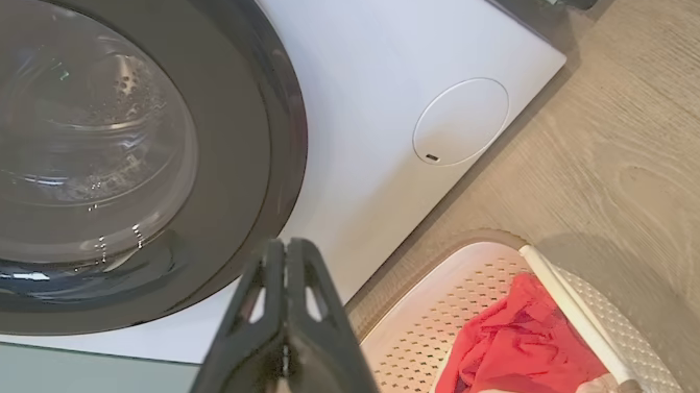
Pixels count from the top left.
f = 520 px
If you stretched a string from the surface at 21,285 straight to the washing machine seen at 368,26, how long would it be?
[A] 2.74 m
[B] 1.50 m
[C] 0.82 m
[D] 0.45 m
D
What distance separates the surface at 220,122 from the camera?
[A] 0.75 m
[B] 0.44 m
B
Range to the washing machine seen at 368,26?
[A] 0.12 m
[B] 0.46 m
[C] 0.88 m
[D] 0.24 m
B
